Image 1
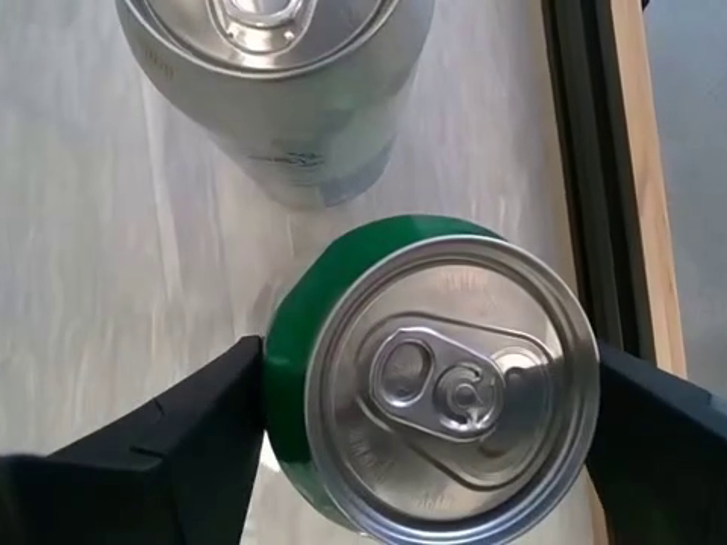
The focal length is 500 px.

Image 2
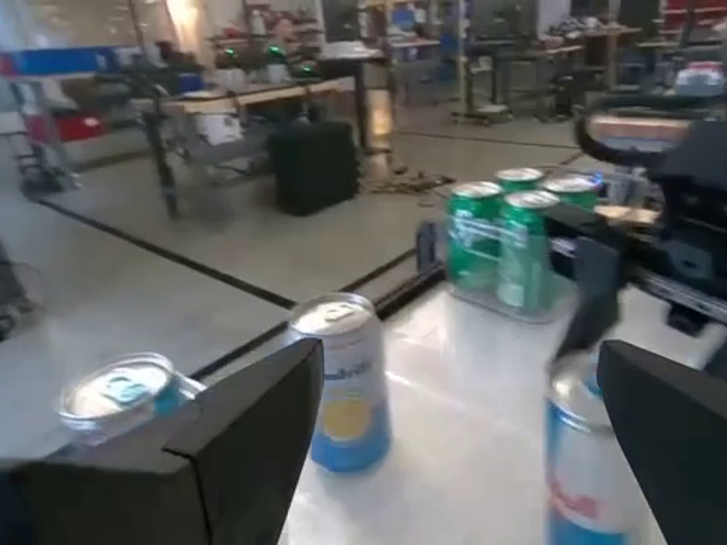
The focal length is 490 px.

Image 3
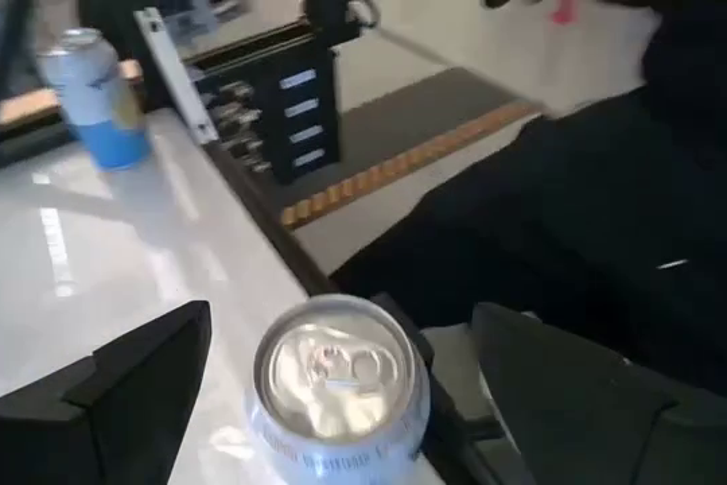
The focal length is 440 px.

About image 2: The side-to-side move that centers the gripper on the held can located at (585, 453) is 6.3 cm to the right.
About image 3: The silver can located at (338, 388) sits 13.8 cm from the camera.
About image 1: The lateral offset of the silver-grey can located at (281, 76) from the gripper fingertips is 2.7 cm to the left.
